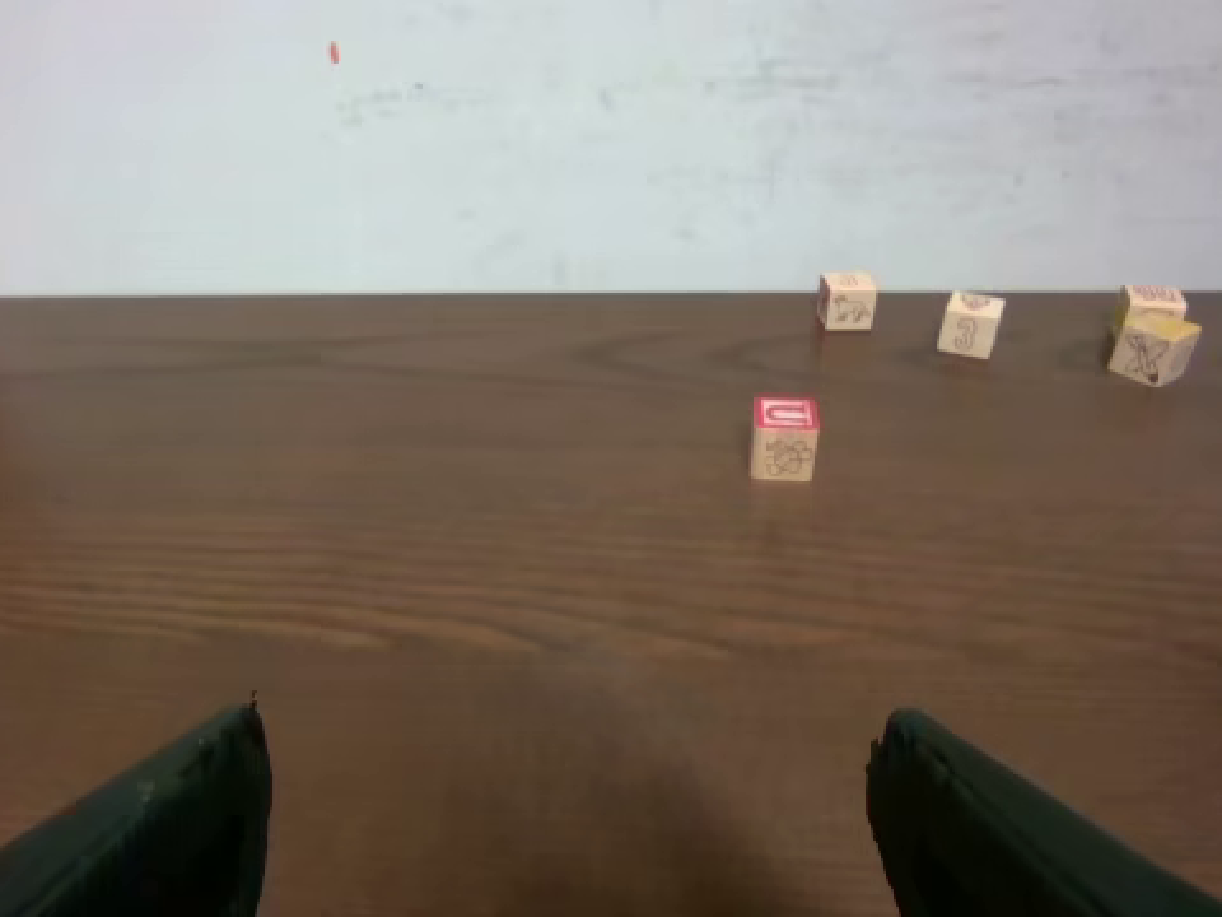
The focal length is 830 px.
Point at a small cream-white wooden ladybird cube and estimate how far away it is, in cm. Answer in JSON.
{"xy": [976, 309], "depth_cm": 48.8}
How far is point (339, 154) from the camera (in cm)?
56.2
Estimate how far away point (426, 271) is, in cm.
60.5
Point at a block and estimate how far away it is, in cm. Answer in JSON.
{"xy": [782, 411], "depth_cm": 40.0}
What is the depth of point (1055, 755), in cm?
27.3
